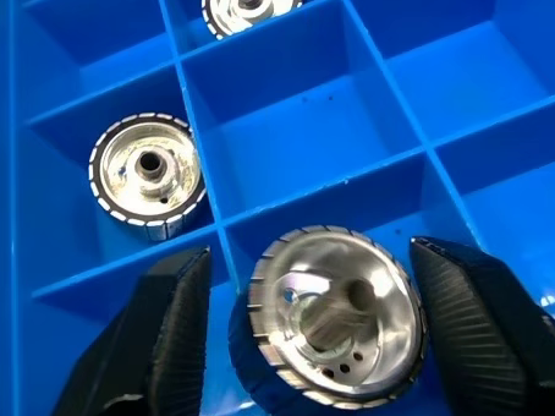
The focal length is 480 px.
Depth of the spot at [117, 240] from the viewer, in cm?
approx. 17 cm

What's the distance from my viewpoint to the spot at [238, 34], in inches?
approx. 6 in

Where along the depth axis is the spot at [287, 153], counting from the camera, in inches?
approx. 7 in

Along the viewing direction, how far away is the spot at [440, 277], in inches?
approx. 4 in

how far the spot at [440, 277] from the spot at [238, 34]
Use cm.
approx. 10 cm

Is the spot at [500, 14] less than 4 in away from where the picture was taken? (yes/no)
no

